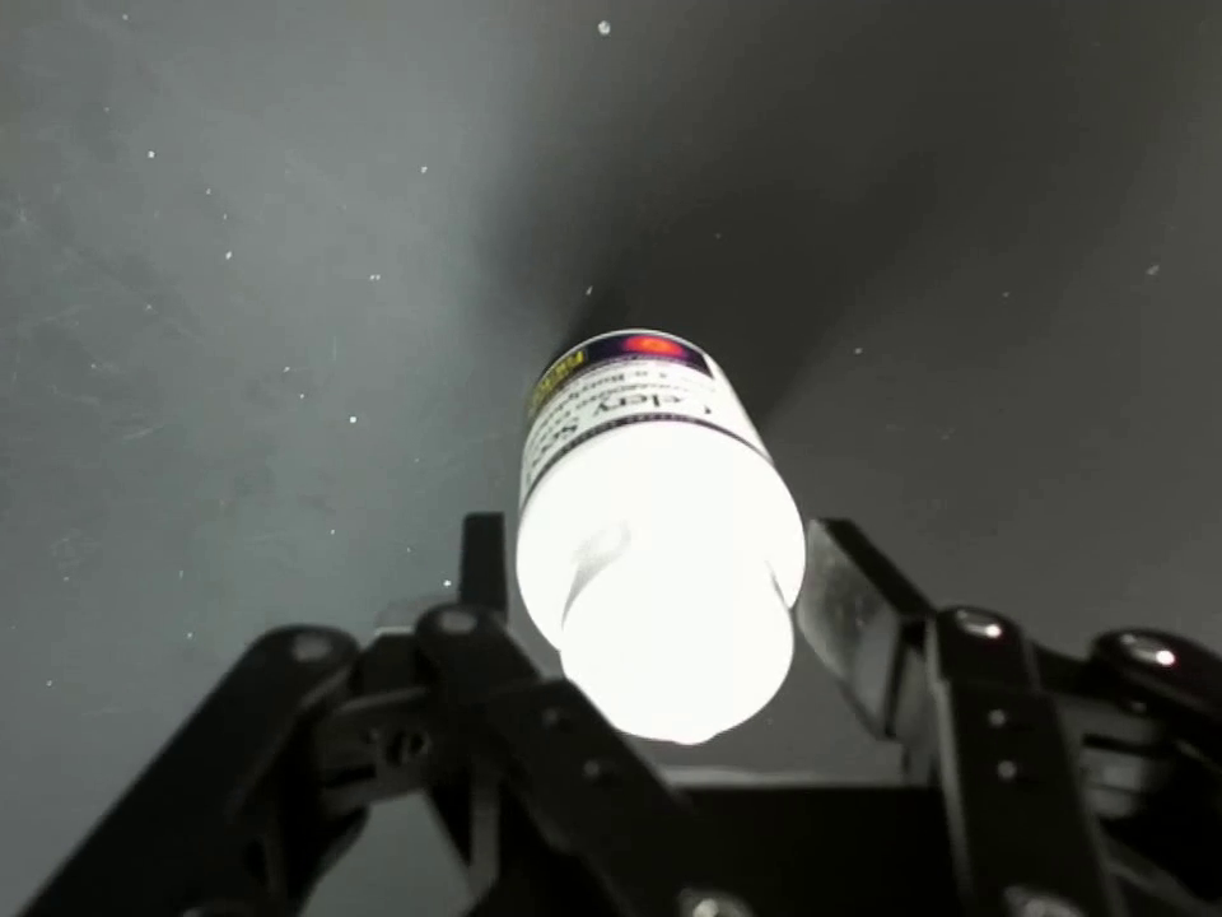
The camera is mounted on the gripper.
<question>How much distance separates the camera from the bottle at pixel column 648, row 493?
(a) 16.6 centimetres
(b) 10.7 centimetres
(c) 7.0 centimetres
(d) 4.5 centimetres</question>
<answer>a</answer>
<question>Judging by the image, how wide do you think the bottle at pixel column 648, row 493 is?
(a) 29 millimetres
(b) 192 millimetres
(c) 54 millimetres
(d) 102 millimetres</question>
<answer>c</answer>
